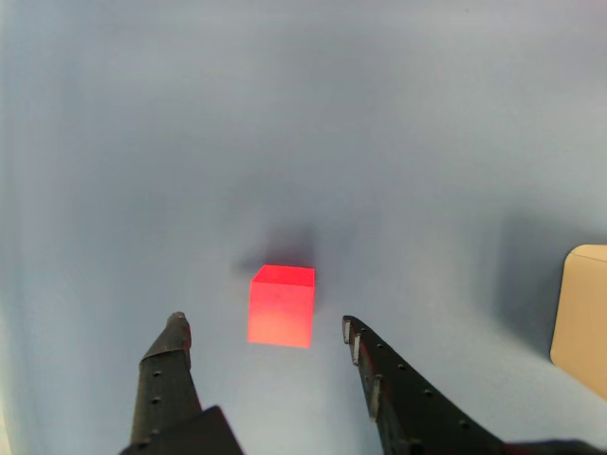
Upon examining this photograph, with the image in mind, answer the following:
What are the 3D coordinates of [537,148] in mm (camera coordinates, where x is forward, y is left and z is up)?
(169, -177, 58)

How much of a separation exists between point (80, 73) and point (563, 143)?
1.206ft

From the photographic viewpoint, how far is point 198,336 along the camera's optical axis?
0.20 m

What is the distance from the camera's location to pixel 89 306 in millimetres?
195

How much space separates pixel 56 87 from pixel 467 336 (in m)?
0.38

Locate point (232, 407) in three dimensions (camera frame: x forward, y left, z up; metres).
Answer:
(0.203, 0.056, -0.157)

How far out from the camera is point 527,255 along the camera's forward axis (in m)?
0.18

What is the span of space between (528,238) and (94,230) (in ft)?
1.12

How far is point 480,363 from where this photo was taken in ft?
0.61

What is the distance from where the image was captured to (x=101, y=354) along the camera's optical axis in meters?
0.20

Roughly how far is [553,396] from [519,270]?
11.4cm

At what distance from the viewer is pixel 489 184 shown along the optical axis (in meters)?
0.17

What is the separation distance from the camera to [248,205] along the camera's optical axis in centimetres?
18.2

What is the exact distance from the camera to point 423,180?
0.576ft
